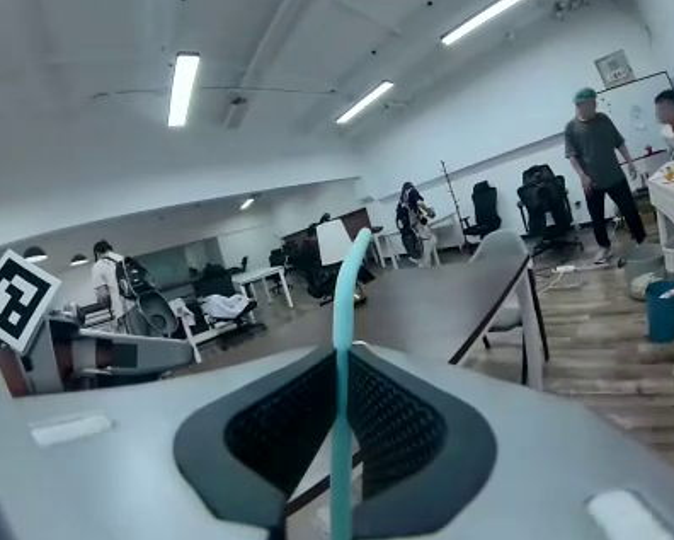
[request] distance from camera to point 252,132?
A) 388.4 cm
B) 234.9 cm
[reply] A
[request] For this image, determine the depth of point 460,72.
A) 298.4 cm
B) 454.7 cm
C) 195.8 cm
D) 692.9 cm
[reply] A
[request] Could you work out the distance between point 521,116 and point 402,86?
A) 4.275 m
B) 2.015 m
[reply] B
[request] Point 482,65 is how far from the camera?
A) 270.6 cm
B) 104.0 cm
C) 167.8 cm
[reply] A
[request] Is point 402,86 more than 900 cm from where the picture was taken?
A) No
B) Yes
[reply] A
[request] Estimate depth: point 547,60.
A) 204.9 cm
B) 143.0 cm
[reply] A
